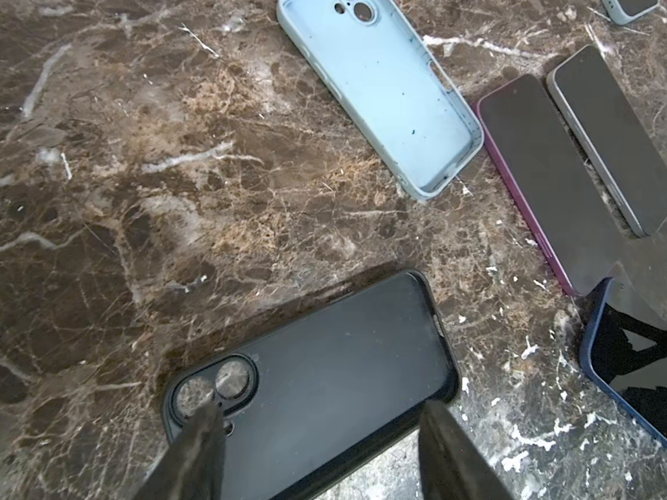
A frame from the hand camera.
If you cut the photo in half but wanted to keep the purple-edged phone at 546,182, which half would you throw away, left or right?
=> left
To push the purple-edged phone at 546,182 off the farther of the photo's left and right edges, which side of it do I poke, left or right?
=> right
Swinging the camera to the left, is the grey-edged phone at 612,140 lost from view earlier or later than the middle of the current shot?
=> earlier
